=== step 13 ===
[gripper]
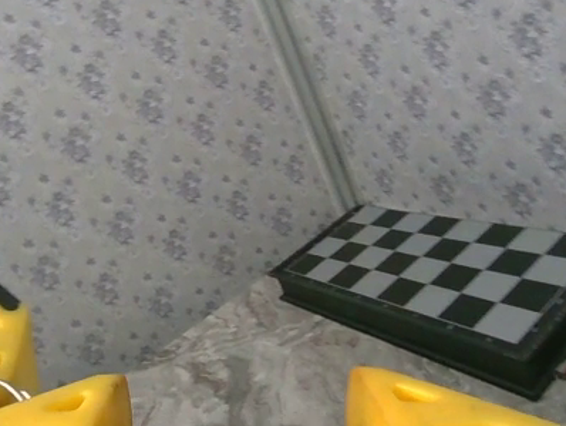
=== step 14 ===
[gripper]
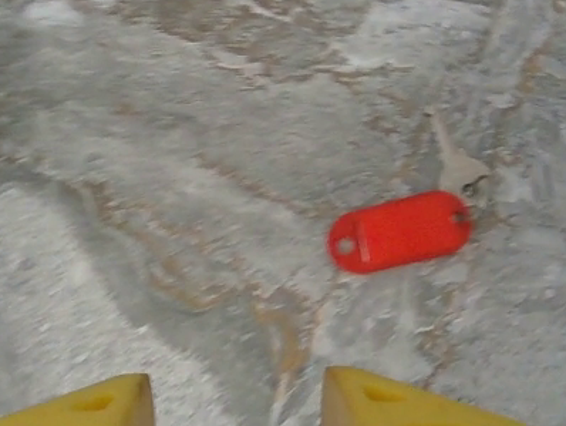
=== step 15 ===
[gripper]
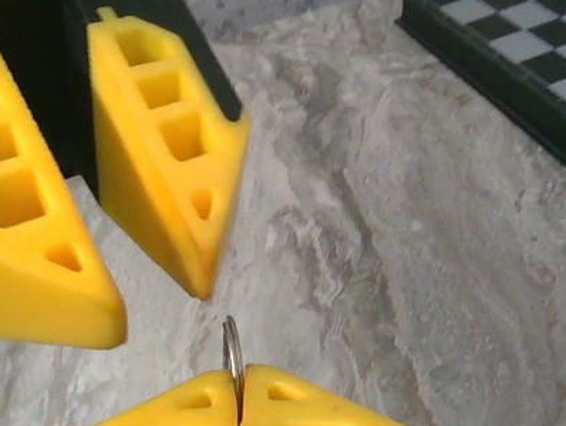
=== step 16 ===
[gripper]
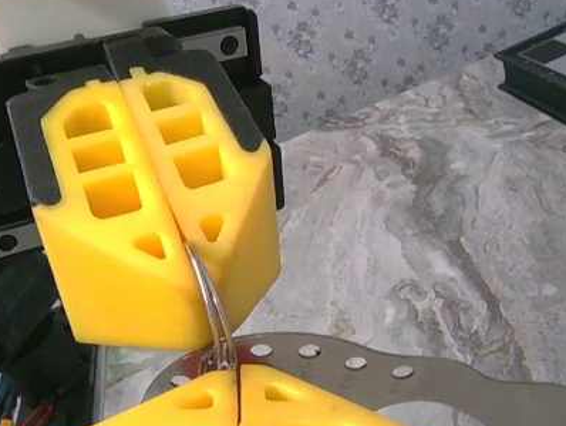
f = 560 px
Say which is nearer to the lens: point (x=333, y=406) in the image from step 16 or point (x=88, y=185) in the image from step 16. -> point (x=333, y=406) in the image from step 16
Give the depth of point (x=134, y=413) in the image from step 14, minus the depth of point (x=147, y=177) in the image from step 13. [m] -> -0.69 metres
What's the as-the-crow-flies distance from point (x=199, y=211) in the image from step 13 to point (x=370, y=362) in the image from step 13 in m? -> 0.36 metres
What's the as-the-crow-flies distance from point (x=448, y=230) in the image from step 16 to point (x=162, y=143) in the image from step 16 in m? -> 0.43 metres
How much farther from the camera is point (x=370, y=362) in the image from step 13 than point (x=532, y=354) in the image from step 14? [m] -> 0.40 metres
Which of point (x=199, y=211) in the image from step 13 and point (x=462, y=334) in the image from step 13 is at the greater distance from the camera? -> point (x=199, y=211) in the image from step 13
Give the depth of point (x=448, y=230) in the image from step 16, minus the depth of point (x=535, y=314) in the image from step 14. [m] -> 0.32 metres
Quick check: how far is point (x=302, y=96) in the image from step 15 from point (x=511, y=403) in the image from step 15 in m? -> 0.35 metres
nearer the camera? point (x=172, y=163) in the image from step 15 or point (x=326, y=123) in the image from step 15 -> point (x=172, y=163) in the image from step 15
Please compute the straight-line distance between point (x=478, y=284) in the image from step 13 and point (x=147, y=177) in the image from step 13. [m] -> 0.45 metres
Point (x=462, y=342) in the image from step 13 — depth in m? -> 0.51 metres
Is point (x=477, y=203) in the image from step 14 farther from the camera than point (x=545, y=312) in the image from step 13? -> no
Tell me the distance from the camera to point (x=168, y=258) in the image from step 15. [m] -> 0.12 metres
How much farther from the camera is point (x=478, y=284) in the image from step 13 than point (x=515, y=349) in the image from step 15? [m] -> 0.18 metres
